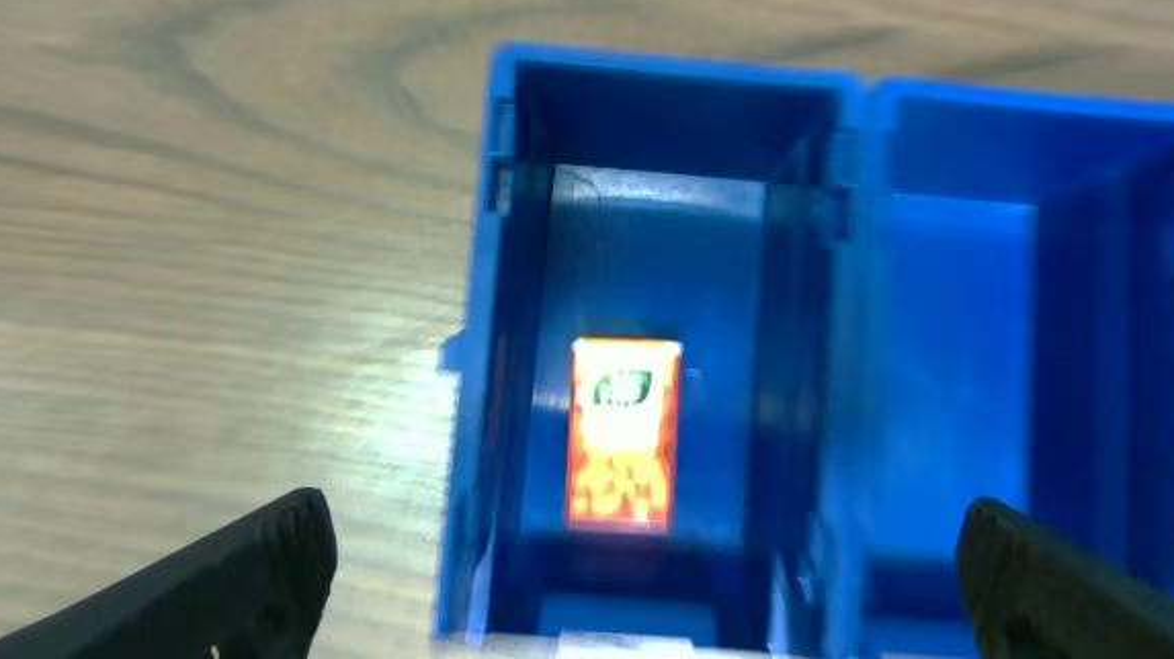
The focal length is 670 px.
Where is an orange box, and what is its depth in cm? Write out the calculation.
Pixel: (625, 369)
Edge pixels: (570, 431), (675, 436)
Size in pixels = sqrt((675 - 570)^2 + (436 - 431)^2) = 105 px
Actual size ≈ 3.2 cm
Depth = focal length * actual size / size in pixels = 670 * 3.2 / 105 = 20.4 cm
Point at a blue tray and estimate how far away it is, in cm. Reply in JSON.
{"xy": [961, 273], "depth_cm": 25.4}
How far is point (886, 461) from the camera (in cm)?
24.4
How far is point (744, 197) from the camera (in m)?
0.26
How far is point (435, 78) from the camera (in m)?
0.26
